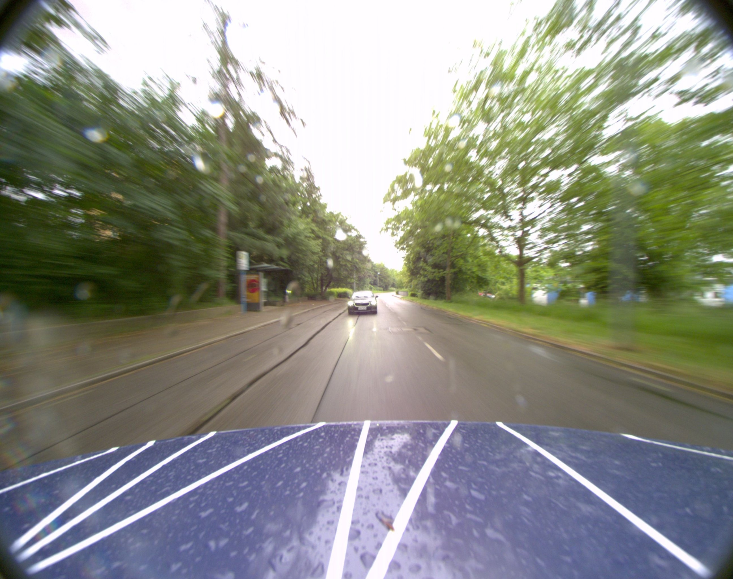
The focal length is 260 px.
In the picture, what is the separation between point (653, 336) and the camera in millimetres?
7170

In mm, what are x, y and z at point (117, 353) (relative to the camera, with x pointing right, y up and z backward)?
(-5991, -1461, -6155)

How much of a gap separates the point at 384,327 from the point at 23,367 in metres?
9.72

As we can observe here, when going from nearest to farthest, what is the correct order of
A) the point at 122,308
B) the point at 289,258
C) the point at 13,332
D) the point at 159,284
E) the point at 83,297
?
the point at 13,332, the point at 83,297, the point at 122,308, the point at 159,284, the point at 289,258

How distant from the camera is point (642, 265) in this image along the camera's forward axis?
1792 centimetres

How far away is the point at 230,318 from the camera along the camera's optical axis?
506 inches

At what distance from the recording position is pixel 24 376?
14.9ft

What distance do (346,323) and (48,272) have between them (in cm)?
962

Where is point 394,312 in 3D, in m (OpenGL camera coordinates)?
(1.79, -1.36, -17.51)

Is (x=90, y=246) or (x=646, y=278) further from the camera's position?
(x=646, y=278)

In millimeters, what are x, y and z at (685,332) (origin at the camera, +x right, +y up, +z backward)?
(8211, -1043, -6645)

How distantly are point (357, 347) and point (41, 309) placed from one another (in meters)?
9.15

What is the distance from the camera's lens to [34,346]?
5.70 metres

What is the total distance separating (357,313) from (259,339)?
973cm

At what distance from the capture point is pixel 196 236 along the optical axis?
28.6 ft

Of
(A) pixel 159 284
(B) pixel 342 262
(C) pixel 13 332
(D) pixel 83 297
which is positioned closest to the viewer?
(C) pixel 13 332

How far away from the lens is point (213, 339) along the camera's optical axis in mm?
8169

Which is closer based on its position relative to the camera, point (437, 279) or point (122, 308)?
point (122, 308)

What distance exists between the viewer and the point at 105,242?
7.22 meters

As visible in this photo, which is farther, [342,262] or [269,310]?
[342,262]

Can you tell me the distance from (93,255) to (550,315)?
16.4 meters

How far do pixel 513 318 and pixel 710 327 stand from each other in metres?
5.69

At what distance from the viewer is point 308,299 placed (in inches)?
1186
